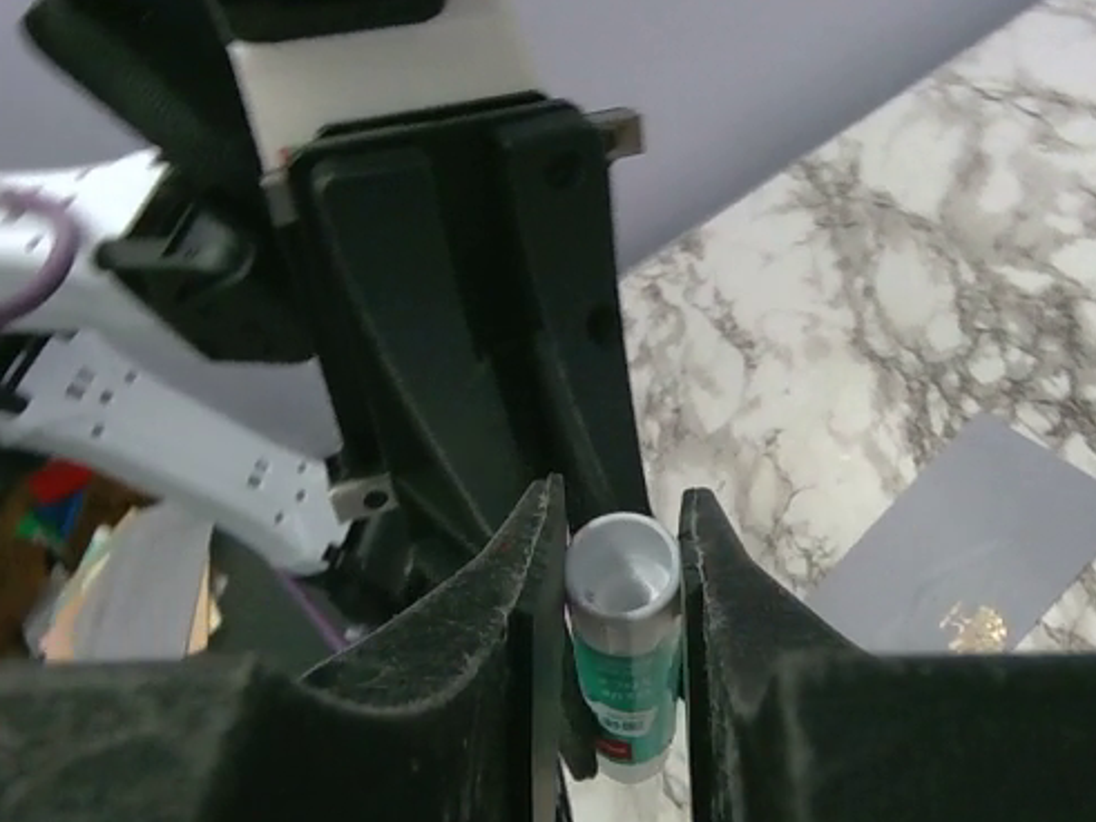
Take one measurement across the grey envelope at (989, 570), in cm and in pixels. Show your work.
Physical size ≈ 10.7 cm
Edge pixels: (904, 494), (1040, 616)
Size in pixels = sqrt((1040 - 904)^2 + (616 - 494)^2) = 183 px
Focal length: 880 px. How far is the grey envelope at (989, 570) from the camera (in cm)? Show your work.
Depth = focal length * physical size / size in pixels = 880 * 10.7 / 183 = 51.5 cm
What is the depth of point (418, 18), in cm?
17.3
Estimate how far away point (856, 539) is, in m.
0.54
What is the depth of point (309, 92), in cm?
17.1
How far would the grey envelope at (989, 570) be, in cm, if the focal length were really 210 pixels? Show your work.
Depth = focal length * physical size / size in pixels = 210 * 10.7 / 183 = 12.3 cm
